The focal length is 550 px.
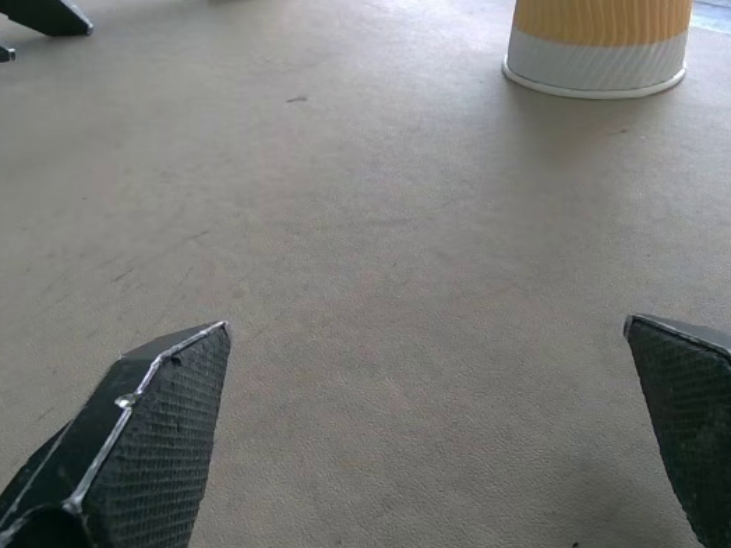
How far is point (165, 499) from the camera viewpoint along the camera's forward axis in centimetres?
7.2

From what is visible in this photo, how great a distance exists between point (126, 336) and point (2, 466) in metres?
0.039

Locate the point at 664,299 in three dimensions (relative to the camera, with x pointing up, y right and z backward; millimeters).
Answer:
(-6, 73, -132)

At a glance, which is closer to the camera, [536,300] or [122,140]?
[536,300]

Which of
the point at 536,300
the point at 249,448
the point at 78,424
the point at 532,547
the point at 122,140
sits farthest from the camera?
the point at 122,140

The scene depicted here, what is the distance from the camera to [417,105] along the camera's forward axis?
0.226 m

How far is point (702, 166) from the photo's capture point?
173mm

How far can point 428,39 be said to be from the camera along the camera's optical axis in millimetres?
281

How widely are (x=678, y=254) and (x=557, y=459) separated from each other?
0.074 m

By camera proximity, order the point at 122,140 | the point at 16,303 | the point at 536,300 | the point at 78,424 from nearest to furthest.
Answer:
the point at 78,424
the point at 536,300
the point at 16,303
the point at 122,140

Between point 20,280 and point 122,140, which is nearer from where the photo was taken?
point 20,280

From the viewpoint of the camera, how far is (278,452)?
11.3cm

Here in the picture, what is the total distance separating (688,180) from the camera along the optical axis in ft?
0.552

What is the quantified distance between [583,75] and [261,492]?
19.2 cm

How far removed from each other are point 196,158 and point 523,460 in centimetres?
16.3

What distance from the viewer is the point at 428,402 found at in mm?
117

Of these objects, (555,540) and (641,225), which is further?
(641,225)

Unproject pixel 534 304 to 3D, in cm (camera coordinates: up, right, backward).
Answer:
(-0.8, 4.2, -13.5)

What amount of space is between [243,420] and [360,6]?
0.293m

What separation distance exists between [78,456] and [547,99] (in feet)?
0.694

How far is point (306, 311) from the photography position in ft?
0.465

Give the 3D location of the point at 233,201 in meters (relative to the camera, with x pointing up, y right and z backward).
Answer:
(0.024, -0.044, -0.185)

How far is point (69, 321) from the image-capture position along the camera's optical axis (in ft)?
0.494
